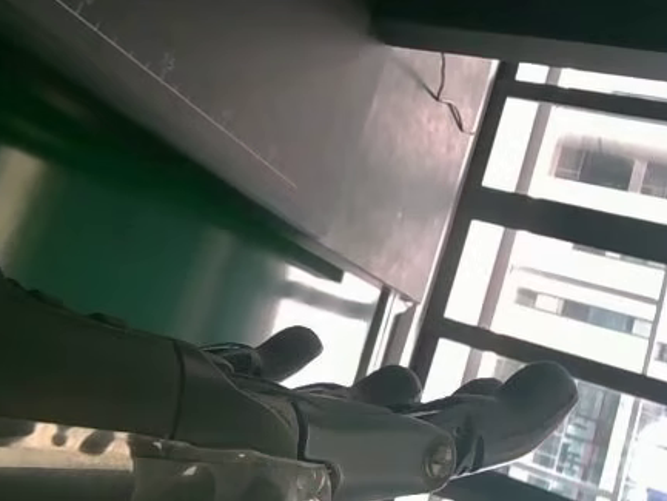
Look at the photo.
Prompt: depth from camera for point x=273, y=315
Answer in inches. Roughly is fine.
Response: 19 inches

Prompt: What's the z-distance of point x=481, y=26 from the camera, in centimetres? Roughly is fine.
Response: 35 centimetres

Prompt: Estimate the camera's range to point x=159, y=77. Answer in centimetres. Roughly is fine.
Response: 25 centimetres

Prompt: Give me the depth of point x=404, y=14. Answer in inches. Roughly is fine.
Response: 14 inches

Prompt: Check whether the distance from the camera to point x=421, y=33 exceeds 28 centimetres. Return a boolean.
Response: true

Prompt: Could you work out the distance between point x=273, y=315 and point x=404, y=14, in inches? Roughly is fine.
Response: 9 inches

